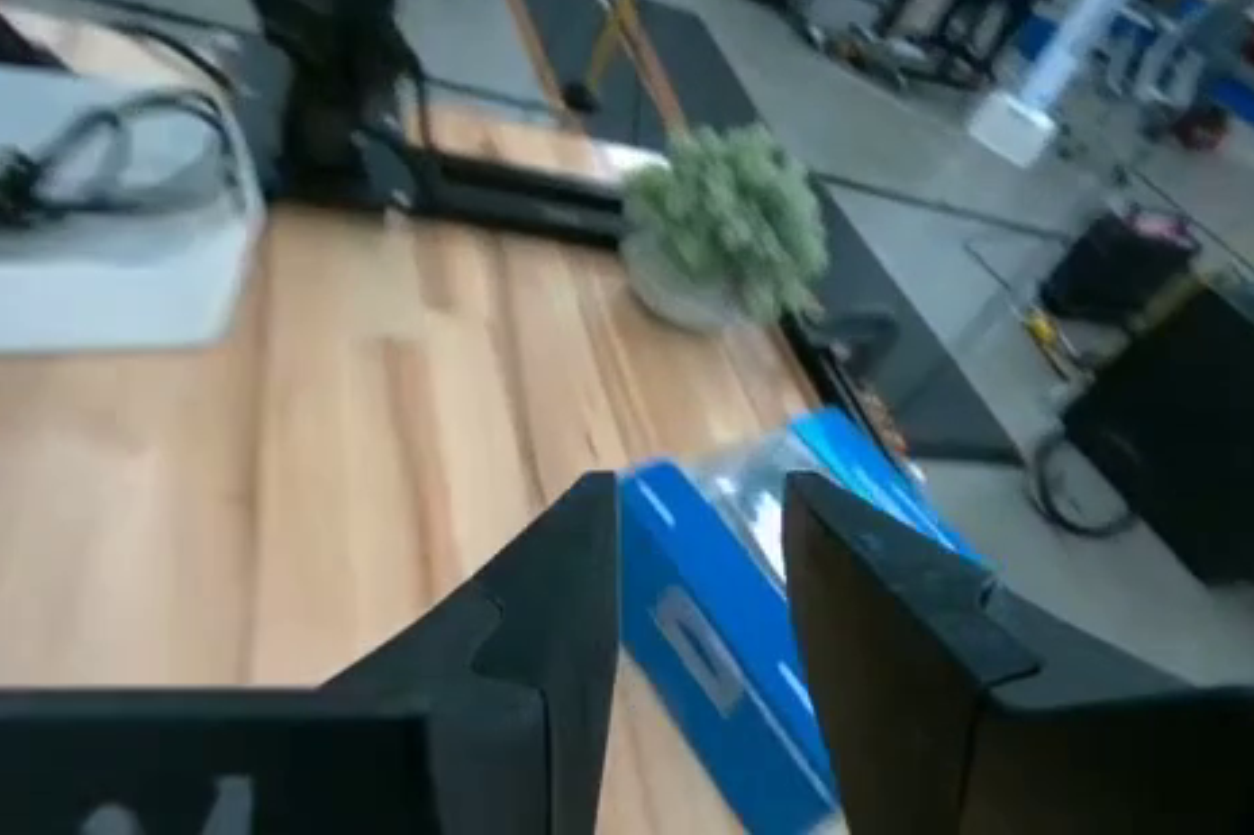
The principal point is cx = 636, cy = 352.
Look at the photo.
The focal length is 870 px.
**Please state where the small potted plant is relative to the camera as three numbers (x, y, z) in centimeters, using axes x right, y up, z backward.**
(6.4, 7.4, -57.0)

